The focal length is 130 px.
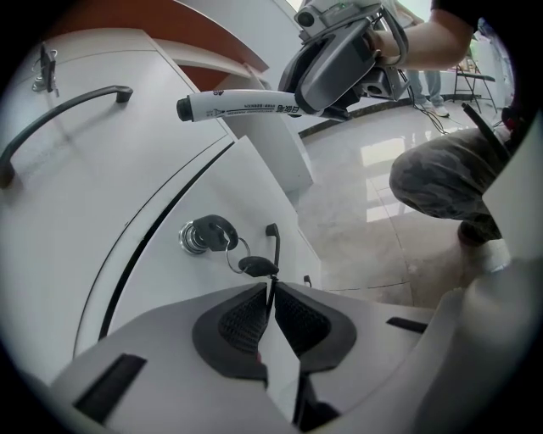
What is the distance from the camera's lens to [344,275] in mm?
377

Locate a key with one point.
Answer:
(209, 232)

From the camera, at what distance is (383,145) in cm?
64.4

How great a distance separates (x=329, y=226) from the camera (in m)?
0.508

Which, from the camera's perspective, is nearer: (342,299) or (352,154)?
(342,299)

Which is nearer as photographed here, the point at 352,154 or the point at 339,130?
the point at 352,154

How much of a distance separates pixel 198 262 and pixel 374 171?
2.630 feet

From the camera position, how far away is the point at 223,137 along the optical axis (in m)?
0.153

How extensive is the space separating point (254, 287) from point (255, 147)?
739 mm

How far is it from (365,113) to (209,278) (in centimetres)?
193.9

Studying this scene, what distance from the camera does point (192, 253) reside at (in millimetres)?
86

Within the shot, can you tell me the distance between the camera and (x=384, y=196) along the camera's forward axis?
0.444 meters

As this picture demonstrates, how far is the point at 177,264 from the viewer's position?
0.076 meters

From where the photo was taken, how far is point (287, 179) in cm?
80.1

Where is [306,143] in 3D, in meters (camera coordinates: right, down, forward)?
(0.364, -0.778, 1.265)

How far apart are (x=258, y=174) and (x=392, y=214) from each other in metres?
0.512

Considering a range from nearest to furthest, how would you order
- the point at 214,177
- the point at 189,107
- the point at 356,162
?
1. the point at 189,107
2. the point at 214,177
3. the point at 356,162

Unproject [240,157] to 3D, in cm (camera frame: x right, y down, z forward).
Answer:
(-4.8, -8.5, 17.6)
